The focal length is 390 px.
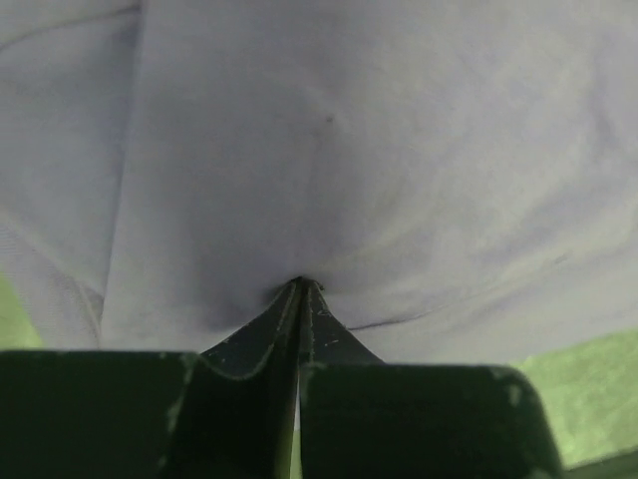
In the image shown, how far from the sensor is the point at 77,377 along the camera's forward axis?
0.107ft

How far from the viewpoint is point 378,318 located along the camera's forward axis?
0.18 metres

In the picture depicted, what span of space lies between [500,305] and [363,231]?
9.6 centimetres

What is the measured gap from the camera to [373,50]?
0.12 m

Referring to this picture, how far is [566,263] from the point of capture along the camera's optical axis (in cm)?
19.2

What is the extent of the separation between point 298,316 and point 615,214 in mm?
163

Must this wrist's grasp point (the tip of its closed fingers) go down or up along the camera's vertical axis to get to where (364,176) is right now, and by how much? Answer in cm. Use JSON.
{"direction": "up", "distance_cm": 4.1}

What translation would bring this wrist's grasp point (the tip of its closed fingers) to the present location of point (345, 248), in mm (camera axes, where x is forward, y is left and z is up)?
(2, -17, 15)

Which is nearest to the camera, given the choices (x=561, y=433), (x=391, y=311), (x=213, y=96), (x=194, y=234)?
(x=213, y=96)

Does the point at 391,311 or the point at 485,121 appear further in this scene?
the point at 391,311

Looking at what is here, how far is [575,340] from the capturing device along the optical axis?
0.773 feet

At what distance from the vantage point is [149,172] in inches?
4.74

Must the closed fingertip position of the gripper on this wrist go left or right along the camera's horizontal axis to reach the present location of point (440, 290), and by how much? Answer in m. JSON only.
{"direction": "right", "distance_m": 0.061}

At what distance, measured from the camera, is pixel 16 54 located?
93 mm

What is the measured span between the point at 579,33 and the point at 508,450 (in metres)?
0.15

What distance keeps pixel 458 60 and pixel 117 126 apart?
106 millimetres

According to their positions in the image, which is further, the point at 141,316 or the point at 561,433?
the point at 561,433

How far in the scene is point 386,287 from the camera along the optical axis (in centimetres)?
16.8

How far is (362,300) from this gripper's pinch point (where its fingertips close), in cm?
3.3

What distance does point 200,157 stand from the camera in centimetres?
12.2

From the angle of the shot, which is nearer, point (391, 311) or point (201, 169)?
point (201, 169)

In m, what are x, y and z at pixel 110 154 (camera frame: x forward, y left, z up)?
(0.114, 0.061, 0.026)

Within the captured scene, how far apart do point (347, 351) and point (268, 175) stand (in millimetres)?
71

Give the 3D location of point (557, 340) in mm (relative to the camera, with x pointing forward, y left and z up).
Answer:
(230, -143, -59)

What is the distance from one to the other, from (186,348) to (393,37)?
0.14m

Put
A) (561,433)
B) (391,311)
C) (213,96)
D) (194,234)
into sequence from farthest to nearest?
(561,433) > (391,311) > (194,234) > (213,96)

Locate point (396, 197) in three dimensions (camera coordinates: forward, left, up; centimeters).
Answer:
(14.6, -2.9, 1.7)
